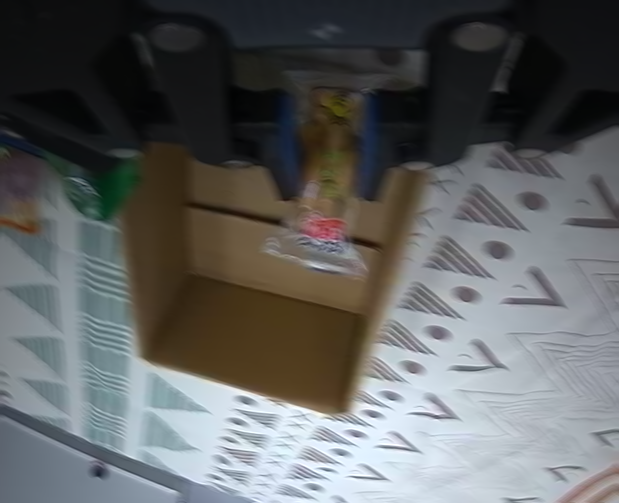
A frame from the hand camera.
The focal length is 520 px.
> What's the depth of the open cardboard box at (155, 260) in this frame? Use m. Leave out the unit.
0.334
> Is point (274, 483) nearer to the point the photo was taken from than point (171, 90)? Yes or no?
No
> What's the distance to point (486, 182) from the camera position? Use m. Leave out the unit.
0.322
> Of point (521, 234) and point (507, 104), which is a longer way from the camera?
point (521, 234)
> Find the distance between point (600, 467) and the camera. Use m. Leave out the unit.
0.479
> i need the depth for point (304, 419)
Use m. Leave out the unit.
0.526
